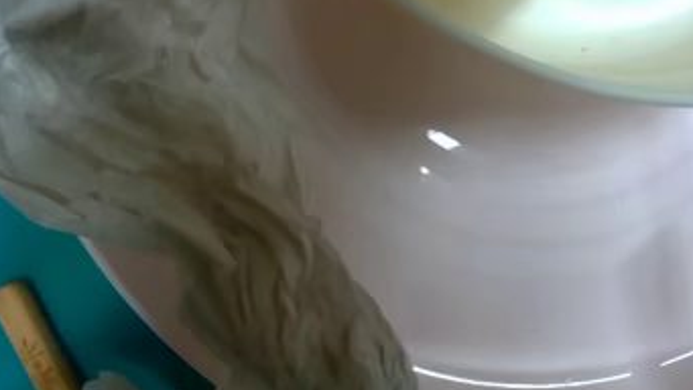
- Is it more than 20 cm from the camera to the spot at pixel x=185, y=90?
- no
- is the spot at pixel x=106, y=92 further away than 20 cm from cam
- no
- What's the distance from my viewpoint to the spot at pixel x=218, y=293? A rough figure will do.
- Looks like 10 cm.
